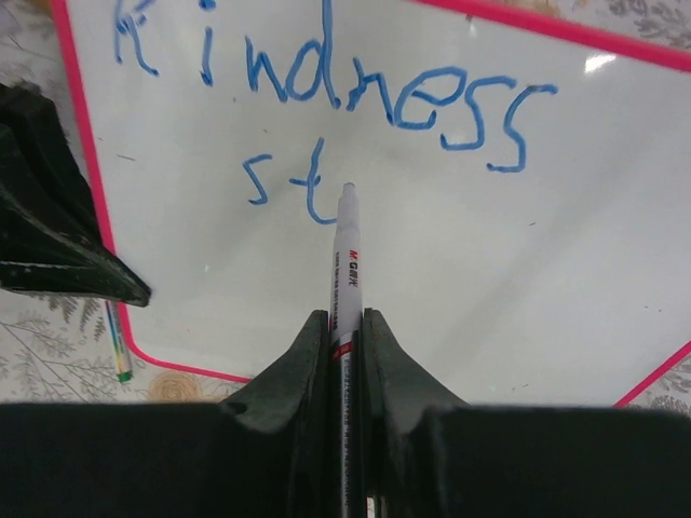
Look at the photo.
Prompt: closer to camera: the surface at x=96, y=27 or the surface at x=603, y=228?
Response: Going with the surface at x=96, y=27.

Prompt: what depth is the surface at x=587, y=372 at
Roughly is fine.
Response: The camera is 288 mm from the surface at x=587, y=372.

Prompt: Give me the depth of the surface at x=49, y=359. Roughly is fine.
Response: It's about 354 mm away.

Prompt: Judging from the image, how far is the surface at x=257, y=319 from the surface at x=587, y=372? Roughly is fine.
Response: That's roughly 210 mm.

Prompt: what is distance of the surface at x=257, y=319 to the camera
Roughly is fine.
Response: Looks like 296 mm.

Prompt: Kindly provide the distance between the surface at x=96, y=27 and the surface at x=566, y=368. Roughly is fine.
Response: 304 mm

Prompt: At what distance from the camera does the surface at x=382, y=365 appear? Roughly is fine.
Response: 98 mm.

Prompt: How far off is the surface at x=566, y=368 from whoever took this picture? Roughly is fine.
Response: Estimated at 287 mm.

